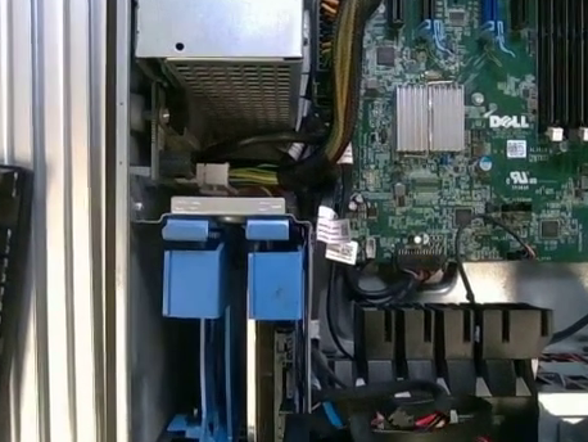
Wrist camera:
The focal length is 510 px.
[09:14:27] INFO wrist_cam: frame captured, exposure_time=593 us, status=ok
Question: Could you tell me how far apart pixel x=525, y=357 and pixel x=401, y=165 really are?
Answer: 13.9 cm

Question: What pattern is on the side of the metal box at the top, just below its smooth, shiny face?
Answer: A grid of small holes

Question: Which object, pixel x=525, y=357 or the spot seen at x=276, y=283, has more distance to the camera?
Answer: pixel x=525, y=357

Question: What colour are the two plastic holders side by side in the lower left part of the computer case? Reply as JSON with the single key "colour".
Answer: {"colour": "blue"}

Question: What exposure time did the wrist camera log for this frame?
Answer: 593 us

Question: Please estimate how far pixel x=234, y=190 lies from pixel x=86, y=4.
Answer: 19.8 cm

Question: distance from the spot seen at x=276, y=283 to pixel x=96, y=258?
Answer: 20.6 cm

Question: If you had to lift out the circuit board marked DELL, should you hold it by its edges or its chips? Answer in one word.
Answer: Edges

